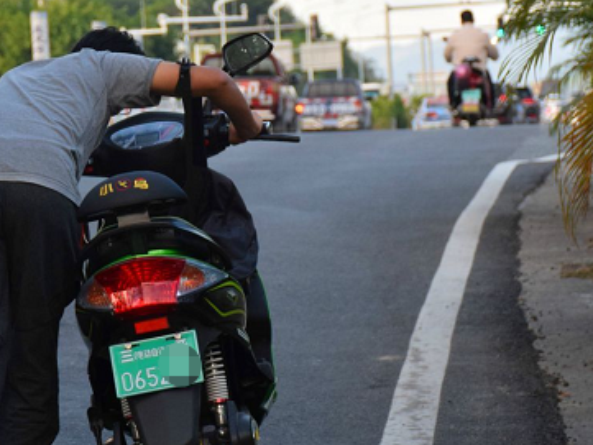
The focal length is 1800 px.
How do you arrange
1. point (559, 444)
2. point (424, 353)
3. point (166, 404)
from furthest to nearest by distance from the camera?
point (424, 353)
point (559, 444)
point (166, 404)

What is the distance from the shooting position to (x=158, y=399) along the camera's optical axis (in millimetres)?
5108

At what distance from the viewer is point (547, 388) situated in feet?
24.5

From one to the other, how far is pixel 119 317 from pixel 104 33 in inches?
48.5

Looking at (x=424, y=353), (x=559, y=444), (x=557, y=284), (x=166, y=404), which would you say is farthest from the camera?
(x=557, y=284)

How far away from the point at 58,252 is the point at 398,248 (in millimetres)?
6857

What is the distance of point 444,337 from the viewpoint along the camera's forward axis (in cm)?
872

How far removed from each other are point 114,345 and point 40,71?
1019mm

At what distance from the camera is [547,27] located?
33.1 ft

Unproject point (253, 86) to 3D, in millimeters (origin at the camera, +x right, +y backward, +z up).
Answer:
(-1002, -42140, 3200)

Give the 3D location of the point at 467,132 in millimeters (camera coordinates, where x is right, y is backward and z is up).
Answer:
(2502, -26576, 1327)

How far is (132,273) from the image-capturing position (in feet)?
17.0

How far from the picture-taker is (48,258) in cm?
547

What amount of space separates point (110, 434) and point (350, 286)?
17.3 feet

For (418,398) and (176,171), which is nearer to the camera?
(176,171)

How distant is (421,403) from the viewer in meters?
7.22

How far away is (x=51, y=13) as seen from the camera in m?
72.4

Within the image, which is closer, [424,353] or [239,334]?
[239,334]

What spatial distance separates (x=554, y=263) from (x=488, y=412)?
4.05 metres

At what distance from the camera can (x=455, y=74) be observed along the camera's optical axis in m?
30.5

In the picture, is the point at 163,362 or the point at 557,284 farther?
the point at 557,284

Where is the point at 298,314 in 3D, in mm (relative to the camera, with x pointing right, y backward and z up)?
(8, -9718, -497)

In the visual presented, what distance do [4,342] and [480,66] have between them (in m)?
24.9
